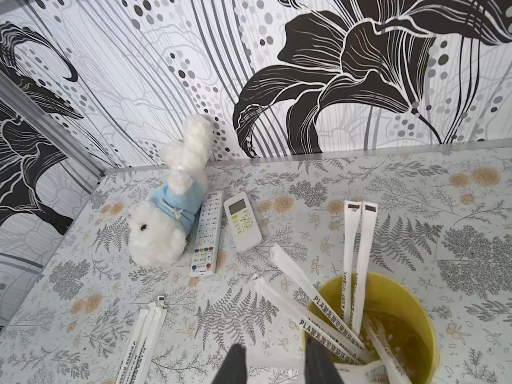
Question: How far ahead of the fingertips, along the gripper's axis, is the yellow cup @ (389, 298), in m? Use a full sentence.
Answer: The axial distance from the jaws to the yellow cup @ (389, 298) is 0.151m.

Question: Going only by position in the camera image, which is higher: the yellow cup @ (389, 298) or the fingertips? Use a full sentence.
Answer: In the camera image, the yellow cup @ (389, 298) appears higher than the fingertips.

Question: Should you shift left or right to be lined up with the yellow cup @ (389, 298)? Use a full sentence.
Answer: To reach the yellow cup @ (389, 298), the hand has to go right.

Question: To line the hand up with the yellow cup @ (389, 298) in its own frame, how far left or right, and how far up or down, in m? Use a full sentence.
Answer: In the tool frame, pointing the fingers straight at the yellow cup @ (389, 298) calls for a shift of 0.119m to the right and 0.122m down.

